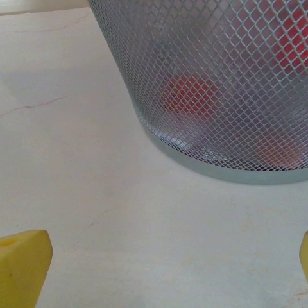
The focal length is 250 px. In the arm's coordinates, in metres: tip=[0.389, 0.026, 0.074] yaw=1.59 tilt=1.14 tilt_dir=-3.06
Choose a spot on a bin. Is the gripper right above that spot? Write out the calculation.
Bin: pixel (225, 63)
Spot straight below the gripper: (188, 280)
Gap right in the picture: about 0.025 m
Gap up in the picture: about 0.059 m
Picture right, in the arm's axes = (cos(yaw), sin(yaw)) = (cos(1.59), sin(1.59)) = (-0.019, 1.000)
Picture up, in the arm's axes = (-sin(yaw), cos(yaw)) = (-1.000, -0.019)
Move = gap right * picture right + gap up * picture up = 0.025 * (-0.019, 1.000) + 0.059 * (-1.000, -0.019) = (-0.059, 0.024) m
Target = tip + move = (0.389, 0.026) + (-0.059, 0.024) = (0.330, 0.050) m
Distance to move = sqrt((-0.059)^2 + 0.024^2) = 0.064 m
Lined up (within 0.02 m)? 0.064 >= 0.02, so no
